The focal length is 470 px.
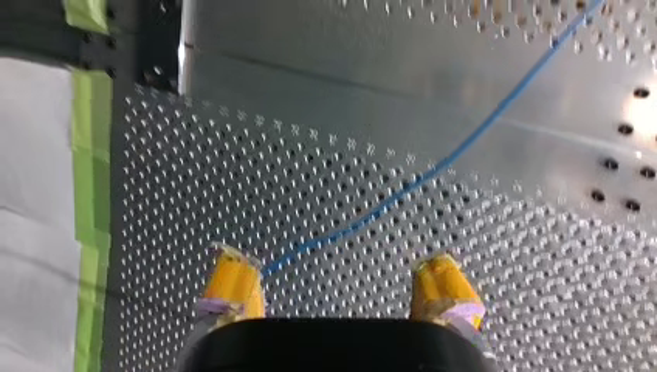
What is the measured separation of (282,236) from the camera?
0.514 metres

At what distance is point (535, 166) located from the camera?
422 millimetres

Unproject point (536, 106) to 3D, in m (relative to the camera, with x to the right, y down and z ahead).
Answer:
(0.179, -0.080, 0.406)

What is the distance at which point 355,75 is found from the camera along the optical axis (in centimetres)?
43.8

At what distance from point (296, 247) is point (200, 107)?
181mm

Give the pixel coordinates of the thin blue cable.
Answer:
[448, 161]

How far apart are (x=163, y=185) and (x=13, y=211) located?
24.2cm

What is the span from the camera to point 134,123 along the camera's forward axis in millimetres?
518

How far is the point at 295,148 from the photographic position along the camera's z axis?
1.568ft

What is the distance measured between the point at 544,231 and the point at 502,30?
0.612ft

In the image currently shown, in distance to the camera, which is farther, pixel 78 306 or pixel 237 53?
pixel 78 306

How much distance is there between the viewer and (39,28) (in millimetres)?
521

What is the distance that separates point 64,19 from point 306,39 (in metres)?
0.277

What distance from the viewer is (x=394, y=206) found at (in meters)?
0.470

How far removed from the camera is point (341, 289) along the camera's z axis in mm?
516

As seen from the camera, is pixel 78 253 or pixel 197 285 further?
pixel 78 253

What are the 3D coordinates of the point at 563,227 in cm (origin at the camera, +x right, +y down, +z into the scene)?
(21.5, 2.6, 43.3)
